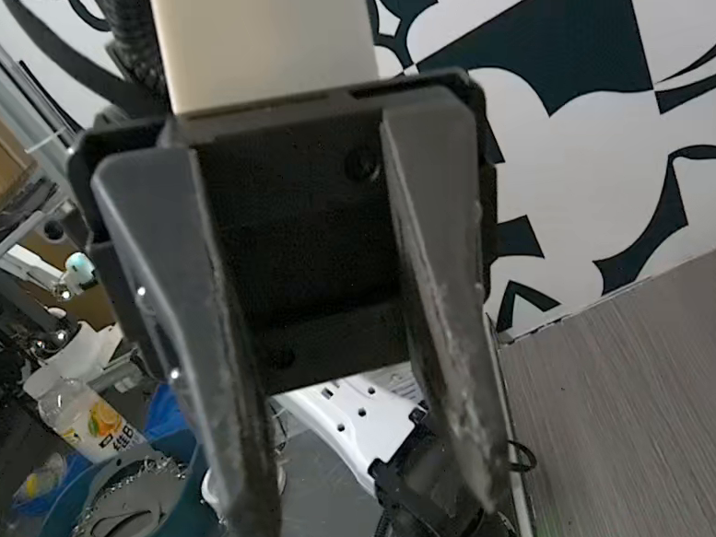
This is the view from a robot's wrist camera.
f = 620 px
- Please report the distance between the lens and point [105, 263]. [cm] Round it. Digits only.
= 16
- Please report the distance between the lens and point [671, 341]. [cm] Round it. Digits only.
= 56
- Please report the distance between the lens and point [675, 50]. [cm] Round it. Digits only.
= 60
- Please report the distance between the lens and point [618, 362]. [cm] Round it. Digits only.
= 58
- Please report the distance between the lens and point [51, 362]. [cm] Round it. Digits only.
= 122
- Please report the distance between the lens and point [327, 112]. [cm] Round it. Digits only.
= 15
